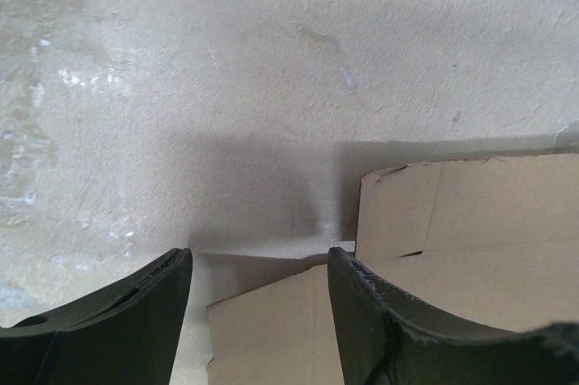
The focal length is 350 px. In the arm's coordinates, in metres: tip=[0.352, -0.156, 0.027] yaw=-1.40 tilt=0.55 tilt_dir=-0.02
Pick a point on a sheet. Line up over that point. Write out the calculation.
Sheet: at (494, 217)
Where the gripper would land: (255, 242)
Offset right in the picture ≈ 0.117 m
Offset up in the picture ≈ 0.008 m
Picture right, in the arm's axes = (cos(yaw), sin(yaw)) = (cos(-1.40), sin(-1.40)) = (0.170, -0.985)
Picture up, in the arm's axes = (-sin(yaw), cos(yaw)) = (0.985, 0.170)
Move = offset right · picture right + offset up · picture up = 0.117 · (0.170, -0.985) + 0.008 · (0.985, 0.170) = (0.028, -0.114) m
Target = tip + move = (0.352, -0.156) + (0.028, -0.114) = (0.380, -0.270) m
Distance to move = √(0.028² + (-0.114)²) = 0.117 m
Lined up already (within 0.02 m)? 0.117 ≥ 0.02, so no
